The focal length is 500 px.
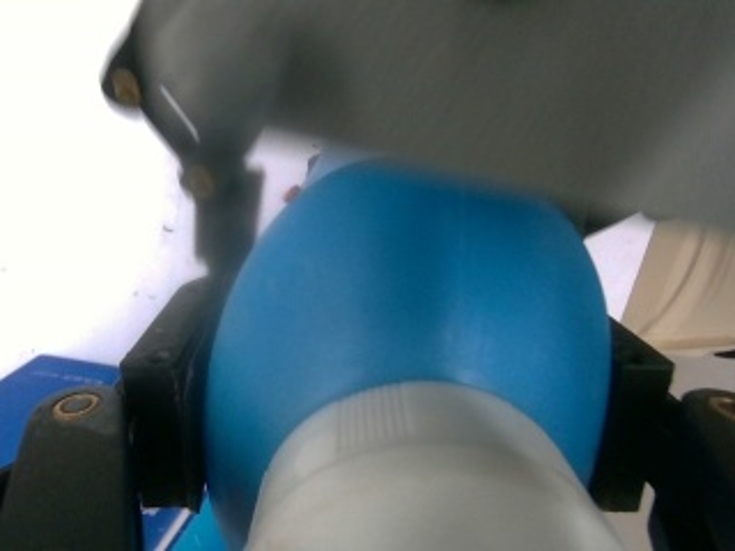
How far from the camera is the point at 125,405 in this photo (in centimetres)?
6.9

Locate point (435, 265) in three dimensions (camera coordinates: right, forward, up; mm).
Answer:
(9, 70, 1)

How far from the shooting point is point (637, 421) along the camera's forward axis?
80 millimetres

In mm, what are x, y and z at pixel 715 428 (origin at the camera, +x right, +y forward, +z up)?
(44, 68, -20)

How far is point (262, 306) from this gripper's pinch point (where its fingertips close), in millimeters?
44

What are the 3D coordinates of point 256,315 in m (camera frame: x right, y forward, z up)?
(-0.017, 0.073, -0.006)

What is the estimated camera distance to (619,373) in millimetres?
79

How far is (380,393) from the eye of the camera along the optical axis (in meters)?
0.062

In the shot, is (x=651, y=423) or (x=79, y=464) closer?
(x=79, y=464)

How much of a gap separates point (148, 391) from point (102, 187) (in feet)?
0.919

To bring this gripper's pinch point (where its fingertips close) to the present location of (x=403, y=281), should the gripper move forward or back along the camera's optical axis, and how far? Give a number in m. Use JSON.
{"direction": "back", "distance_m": 0.045}

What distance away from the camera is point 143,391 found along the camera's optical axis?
7.1cm

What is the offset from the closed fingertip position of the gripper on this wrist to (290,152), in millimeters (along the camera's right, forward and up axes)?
(-47, 193, 84)

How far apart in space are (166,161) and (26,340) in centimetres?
16.0

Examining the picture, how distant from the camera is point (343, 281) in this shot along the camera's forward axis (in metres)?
0.070

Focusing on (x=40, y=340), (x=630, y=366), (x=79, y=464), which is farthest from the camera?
(x=40, y=340)

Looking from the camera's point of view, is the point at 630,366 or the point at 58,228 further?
the point at 58,228

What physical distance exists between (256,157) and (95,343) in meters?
0.169

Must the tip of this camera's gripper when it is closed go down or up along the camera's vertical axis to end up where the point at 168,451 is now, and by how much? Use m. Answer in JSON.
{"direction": "down", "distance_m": 0.019}

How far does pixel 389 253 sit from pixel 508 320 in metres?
0.019

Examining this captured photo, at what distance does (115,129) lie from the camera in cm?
29.7

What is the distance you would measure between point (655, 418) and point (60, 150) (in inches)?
13.27

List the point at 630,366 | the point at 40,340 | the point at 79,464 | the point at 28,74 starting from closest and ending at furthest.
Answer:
the point at 79,464
the point at 630,366
the point at 28,74
the point at 40,340

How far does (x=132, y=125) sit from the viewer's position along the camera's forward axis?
297 millimetres

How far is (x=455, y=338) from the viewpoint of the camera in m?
0.067

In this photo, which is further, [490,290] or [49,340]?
[49,340]

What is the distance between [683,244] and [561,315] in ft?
1.083
